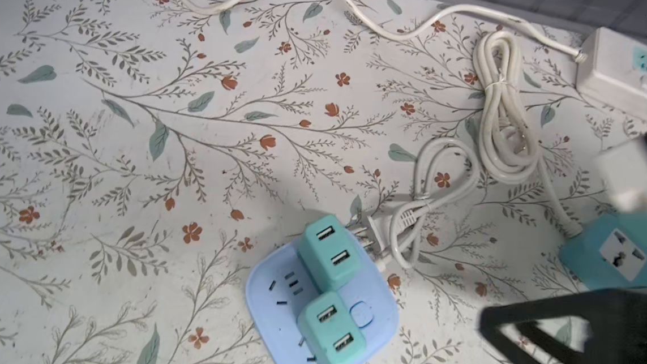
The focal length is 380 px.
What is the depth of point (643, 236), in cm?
34.3
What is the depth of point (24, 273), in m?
0.289
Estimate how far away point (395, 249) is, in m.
0.331
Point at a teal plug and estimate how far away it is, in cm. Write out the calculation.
Pixel: (327, 326)
Edges: (308, 344), (353, 320)
Size in pixels = √((353 - 308)² + (344 - 320)²) = 51 px
Real size ≈ 3.2 cm
Distance = focal length · real size / size in pixels = 380 · 3.2 / 51 = 23.8 cm
